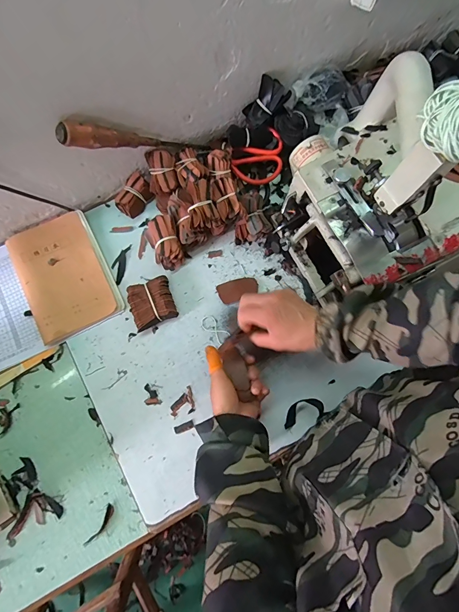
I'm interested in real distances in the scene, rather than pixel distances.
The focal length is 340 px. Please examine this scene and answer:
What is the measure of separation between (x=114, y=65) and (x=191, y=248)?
283 millimetres

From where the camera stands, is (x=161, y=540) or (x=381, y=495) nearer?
(x=381, y=495)

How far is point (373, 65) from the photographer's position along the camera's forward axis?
664 mm

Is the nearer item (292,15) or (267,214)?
(292,15)

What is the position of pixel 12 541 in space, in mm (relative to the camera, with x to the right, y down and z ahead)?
(-327, 354, 520)

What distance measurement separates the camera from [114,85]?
0.450 meters

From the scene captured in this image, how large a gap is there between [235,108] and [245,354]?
432mm

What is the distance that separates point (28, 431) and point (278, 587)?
1.458 feet

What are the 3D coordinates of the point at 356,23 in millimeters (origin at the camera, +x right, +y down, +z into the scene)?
(211, -468, 544)

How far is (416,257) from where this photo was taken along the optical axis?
464mm

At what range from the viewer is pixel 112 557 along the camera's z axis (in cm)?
52.8

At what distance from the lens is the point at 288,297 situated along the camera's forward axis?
1.478ft

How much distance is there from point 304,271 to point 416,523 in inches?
16.30

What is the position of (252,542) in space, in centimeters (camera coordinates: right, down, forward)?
(2.4, 24.3, 35.0)

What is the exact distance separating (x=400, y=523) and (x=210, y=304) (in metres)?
0.413

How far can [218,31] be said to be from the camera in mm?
439

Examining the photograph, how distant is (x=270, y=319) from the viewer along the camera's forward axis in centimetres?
43.6

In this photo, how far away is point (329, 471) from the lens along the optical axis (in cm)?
34.3

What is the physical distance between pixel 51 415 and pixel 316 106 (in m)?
0.706

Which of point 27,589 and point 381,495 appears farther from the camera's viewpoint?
point 27,589

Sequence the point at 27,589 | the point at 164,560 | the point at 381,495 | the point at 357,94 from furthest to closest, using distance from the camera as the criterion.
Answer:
the point at 164,560, the point at 357,94, the point at 27,589, the point at 381,495

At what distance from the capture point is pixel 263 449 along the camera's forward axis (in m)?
0.486

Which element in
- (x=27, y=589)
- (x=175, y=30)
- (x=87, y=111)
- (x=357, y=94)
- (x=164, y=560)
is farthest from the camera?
(x=164, y=560)
